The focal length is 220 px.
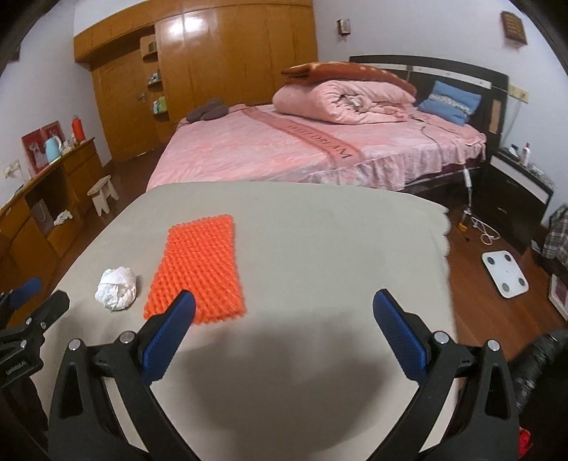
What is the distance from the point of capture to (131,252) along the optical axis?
0.267 metres

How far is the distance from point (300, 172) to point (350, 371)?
1.866ft

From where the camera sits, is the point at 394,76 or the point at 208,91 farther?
the point at 208,91

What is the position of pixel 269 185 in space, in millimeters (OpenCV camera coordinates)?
(-26, -78, 356)

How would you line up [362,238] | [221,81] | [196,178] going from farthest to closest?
[221,81] > [196,178] > [362,238]

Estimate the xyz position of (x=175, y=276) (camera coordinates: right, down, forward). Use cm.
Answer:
(-11.5, 4.7, 20.7)

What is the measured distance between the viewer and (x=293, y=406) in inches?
4.81

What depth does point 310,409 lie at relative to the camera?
4.70 inches

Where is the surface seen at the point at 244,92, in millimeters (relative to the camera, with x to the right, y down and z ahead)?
(-565, -1971, 2572)

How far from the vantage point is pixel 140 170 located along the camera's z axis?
226.2 centimetres

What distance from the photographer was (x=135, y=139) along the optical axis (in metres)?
2.685

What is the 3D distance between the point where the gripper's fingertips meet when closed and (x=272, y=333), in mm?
68

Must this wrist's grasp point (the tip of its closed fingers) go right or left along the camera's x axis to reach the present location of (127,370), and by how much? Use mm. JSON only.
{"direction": "left", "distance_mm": 52}

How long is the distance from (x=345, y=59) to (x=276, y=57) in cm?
100.3

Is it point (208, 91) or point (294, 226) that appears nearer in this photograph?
point (294, 226)

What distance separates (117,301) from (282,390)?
0.192 metres

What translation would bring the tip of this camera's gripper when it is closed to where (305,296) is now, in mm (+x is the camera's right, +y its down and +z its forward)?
(18, 25, 70)

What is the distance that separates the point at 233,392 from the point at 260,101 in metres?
3.310

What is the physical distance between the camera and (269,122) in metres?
1.049

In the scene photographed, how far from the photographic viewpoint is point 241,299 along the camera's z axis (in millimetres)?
190

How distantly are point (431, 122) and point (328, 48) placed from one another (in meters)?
2.250

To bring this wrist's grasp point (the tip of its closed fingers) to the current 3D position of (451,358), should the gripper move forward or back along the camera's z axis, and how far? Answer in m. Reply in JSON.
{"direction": "back", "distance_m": 0.081}

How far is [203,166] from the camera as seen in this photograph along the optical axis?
2.109ft

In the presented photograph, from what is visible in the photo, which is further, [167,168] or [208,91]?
[208,91]

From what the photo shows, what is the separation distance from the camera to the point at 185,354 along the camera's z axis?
0.157 m

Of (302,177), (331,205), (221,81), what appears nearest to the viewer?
(331,205)

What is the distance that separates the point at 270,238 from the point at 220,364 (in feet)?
0.513
